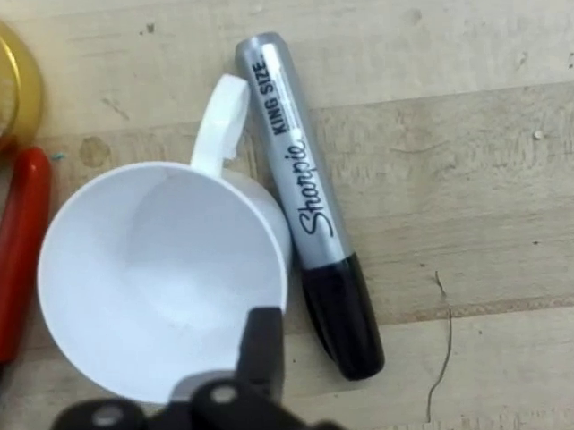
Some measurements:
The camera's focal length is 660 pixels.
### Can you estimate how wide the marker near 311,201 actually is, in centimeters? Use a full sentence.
From the image, the width of the marker near 311,201 is estimated at 2 cm.

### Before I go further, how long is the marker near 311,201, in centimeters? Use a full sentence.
The actual length of the marker near 311,201 is close to 14 cm.

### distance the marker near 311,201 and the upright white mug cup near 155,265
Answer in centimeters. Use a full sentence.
As the crow flies, the marker near 311,201 to the upright white mug cup near 155,265 is 7 cm.

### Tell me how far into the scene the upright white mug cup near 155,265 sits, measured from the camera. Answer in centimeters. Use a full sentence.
From the lens, the upright white mug cup near 155,265 is about 26 cm away.

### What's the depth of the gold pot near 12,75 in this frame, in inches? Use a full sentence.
Along the camera's viewing axis, the gold pot near 12,75 is 9 in out.

